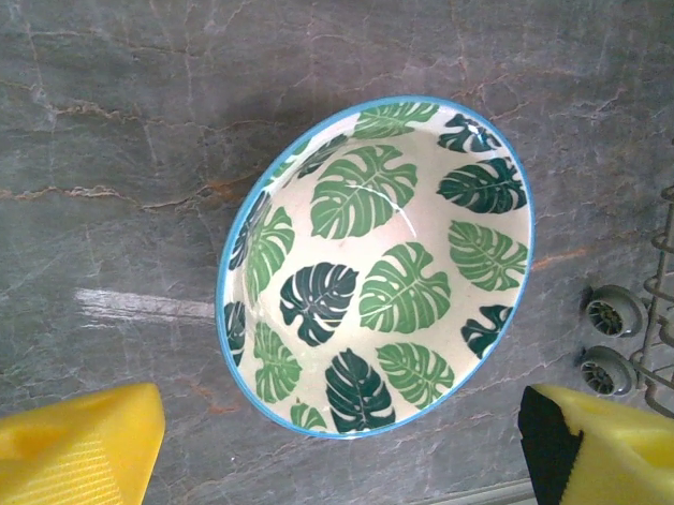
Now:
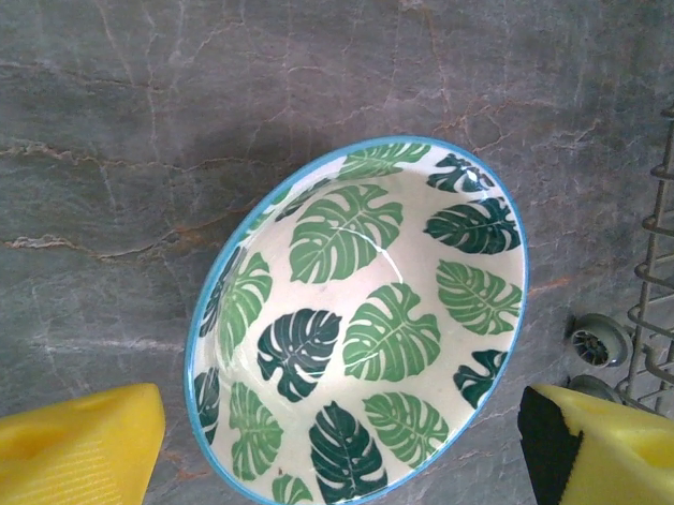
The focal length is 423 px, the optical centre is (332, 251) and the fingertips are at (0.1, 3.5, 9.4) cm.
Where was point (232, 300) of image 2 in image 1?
[258, 249]
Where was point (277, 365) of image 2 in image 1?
[298, 312]
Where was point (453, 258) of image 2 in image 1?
[464, 218]
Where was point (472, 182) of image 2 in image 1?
[480, 142]
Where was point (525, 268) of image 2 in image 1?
[531, 228]
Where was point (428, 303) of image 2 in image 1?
[440, 262]
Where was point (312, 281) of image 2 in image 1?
[332, 237]
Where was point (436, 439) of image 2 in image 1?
[442, 384]
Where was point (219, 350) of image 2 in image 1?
[246, 289]
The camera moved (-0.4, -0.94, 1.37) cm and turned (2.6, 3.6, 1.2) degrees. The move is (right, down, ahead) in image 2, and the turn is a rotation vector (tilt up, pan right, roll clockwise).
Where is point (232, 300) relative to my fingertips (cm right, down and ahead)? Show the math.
Match in image 1: (258, 249)
Lens distortion: small
With the camera's turn undone = (258, 249) rotated by (-2.6, -3.6, -1.2) degrees = (230, 270)
Disparity in y = 270 − 300 = -30 px
Pixels from centre = 270 − 251 = 19 px
Depth = (focal length × move down − pixels from centre × move ahead) / disparity = (423 × (-0.94) − 19 × 1.37) / (-30) = (-397.62 − 26.03) / (-30) = -423.65 / (-30) = 14.1 cm
Right of the camera = (x − centre x) × depth / focal length = (232 − 332) × 14.1 / 423 = -3.3 cm
Down from the camera = (y − centre y) × depth / focal length = (300 − 251) × 14.1 / 423 = 1.6 cm
Offset = (right, down, depth) − fingertips = (-3.3, 1.6, 14.1) − (0.1, 3.5, 9.4) = (-3.4, -1.9, 4.7) cm
Between the fingers? no
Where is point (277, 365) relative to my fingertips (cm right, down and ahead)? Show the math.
Match in image 1: (298, 312)
Lens distortion: small
With the camera's turn undone = (298, 312) rotated by (-2.6, -3.6, -1.2) degrees = (272, 333)
Disparity in y = 333 − 365 = -32 px
Pixels from centre = 333 − 251 = 82 px
Depth = (focal length × move down − pixels from centre × move ahead) / disparity = (423 × (-0.94) − 82 × 1.37) / (-32) = (-397.62 − 112.34) / (-32) = -509.96 / (-32) = 15.9 cm
Right of the camera = (x − centre x) × depth / focal length = (277 − 332) × 15.9 / 423 = -2.1 cm
Down from the camera = (y − centre y) × depth / focal length = (365 − 251) × 15.9 / 423 = 4.3 cm
Offset = (right, down, depth) − fingertips = (-2.1, 4.3, 15.9) − (0.1, 3.5, 9.4) = (-2.2, 0.8, 6.5) cm
Between the fingers? no
